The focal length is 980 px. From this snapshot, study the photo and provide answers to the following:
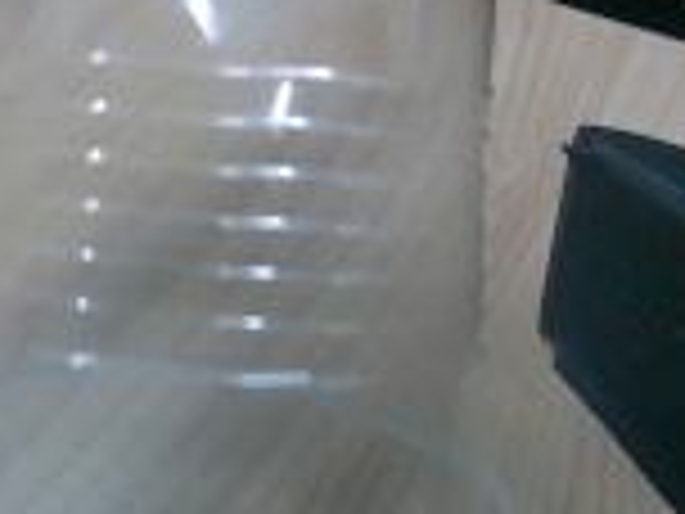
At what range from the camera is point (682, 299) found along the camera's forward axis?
0.351 feet

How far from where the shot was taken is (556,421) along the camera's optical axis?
0.224 meters

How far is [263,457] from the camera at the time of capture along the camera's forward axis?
0.202 m

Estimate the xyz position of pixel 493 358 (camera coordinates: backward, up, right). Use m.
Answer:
(-0.234, -0.022, 0.031)

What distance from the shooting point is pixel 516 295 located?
249mm

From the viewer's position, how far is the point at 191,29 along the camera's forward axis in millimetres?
68

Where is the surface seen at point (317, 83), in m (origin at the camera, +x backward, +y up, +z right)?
(-0.071, 0.012, -0.002)

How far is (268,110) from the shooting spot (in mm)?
70

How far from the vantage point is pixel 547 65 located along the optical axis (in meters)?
0.330

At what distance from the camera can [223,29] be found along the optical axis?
0.068 meters

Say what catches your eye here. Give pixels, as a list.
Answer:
- single clear cup [200, 268]
